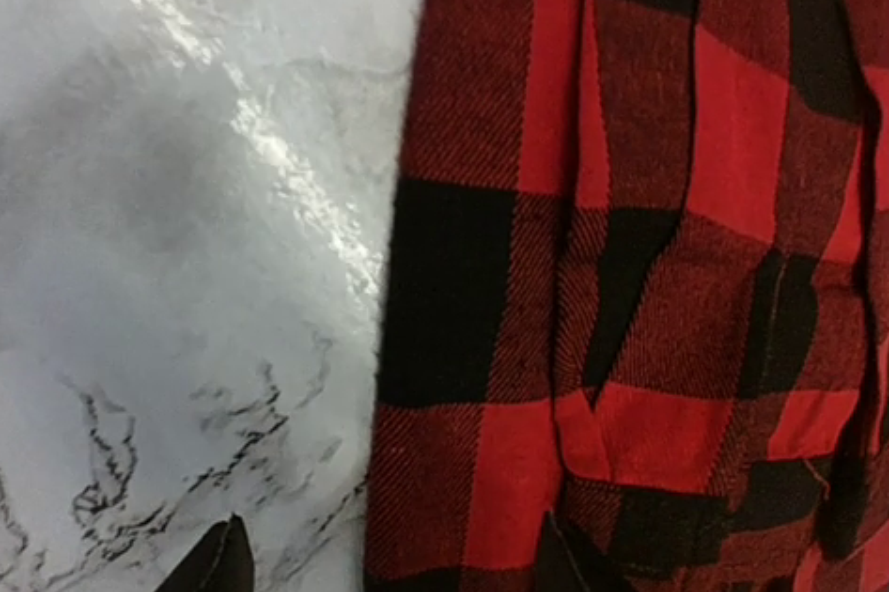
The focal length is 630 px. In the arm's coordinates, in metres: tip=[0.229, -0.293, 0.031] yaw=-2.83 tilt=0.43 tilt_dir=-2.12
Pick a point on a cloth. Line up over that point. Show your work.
Cloth: at (683, 252)
Going straight down, the gripper lands at: (353, 481)
Offset right in the image ≈ 0.065 m
Offset up in the image ≈ 0.042 m
Image right, in the arm's axes = (cos(yaw), sin(yaw)) = (cos(-2.83), sin(-2.83)) = (-0.952, -0.307)
Image up, in the arm's axes = (-sin(yaw), cos(yaw)) = (0.307, -0.952)
Move = offset right × image right + offset up × image up = 0.065 × (-0.952, -0.307) + 0.042 × (0.307, -0.952) = (-0.049, -0.060) m
Goal = tip + move = (0.229, -0.293) + (-0.049, -0.060) = (0.180, -0.353) m
Length of the move = √((-0.049)² + (-0.060)²) = 0.077 m
Lined up before moving (within 0.02 m)? 0.077 ≥ 0.02, so no
